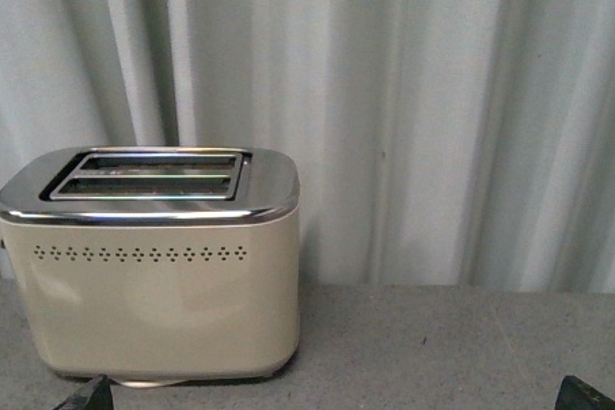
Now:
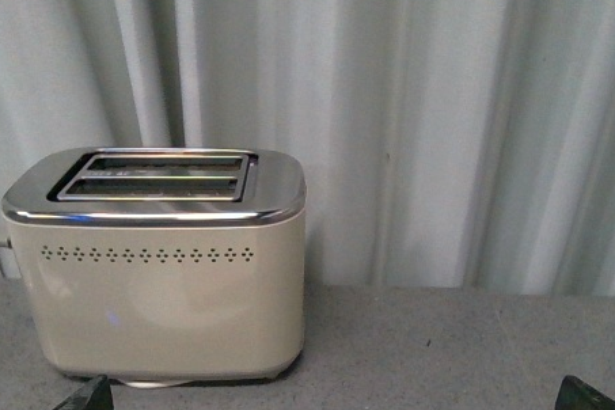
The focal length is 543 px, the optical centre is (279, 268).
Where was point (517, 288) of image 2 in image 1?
[514, 285]
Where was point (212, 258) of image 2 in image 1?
[205, 257]
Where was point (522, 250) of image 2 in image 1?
[517, 248]
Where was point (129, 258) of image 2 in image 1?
[122, 257]
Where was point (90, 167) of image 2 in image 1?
[83, 167]
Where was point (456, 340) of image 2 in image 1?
[452, 337]
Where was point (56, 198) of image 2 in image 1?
[48, 198]
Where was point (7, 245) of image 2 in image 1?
[0, 245]
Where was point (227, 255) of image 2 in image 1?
[220, 254]
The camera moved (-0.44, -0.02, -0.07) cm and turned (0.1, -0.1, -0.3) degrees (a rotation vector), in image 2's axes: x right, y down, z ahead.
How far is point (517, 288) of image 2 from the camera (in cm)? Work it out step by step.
In image 1: (514, 285)
Lens distortion: small
Corrected for the turn = (514, 285) rotated by (-0.1, 0.1, 0.3) degrees = (515, 287)
Disparity in x = 515 − 517 = -2 px, too small to triangulate
Estimated depth ≈ 67.9 cm
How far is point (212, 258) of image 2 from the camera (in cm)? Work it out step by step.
In image 1: (205, 257)
Lens distortion: small
Corrected for the turn = (205, 257) rotated by (-0.1, 0.1, 0.3) degrees = (206, 258)
Disparity in x = 206 − 212 = -6 px, too small to triangulate
Estimated depth ≈ 42.8 cm
